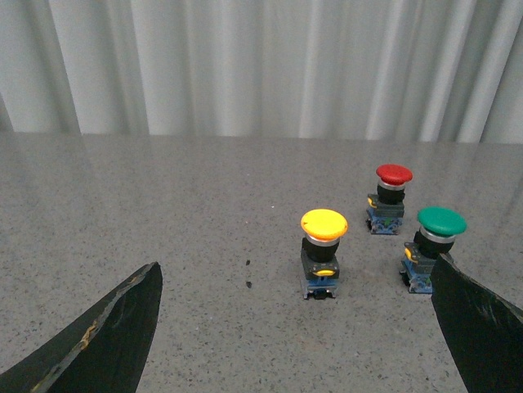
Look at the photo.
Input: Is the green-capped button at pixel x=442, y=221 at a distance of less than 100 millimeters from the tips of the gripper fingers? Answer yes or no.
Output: No.
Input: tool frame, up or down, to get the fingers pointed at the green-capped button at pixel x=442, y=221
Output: Down.
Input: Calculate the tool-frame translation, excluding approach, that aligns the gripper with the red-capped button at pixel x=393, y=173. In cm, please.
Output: Right 13.5 centimeters, then down 8.1 centimeters.
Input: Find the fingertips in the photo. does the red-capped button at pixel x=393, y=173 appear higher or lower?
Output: Higher.
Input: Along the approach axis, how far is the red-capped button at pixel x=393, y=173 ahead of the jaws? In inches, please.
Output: 9.6 inches.
